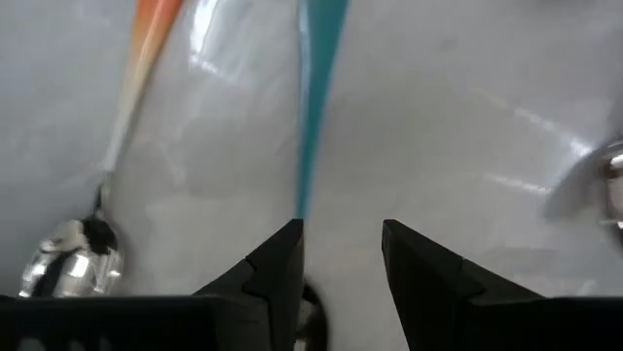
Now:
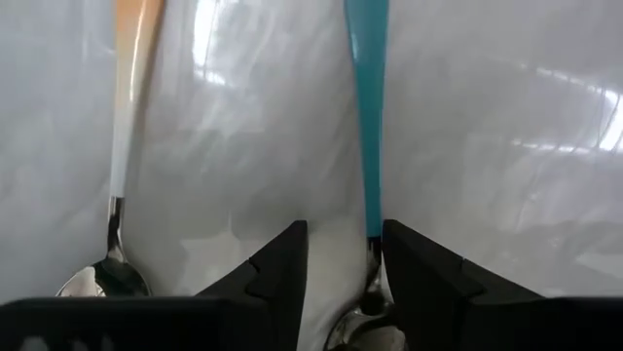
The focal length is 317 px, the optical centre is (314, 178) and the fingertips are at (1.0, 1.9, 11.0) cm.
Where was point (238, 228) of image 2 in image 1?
[202, 197]
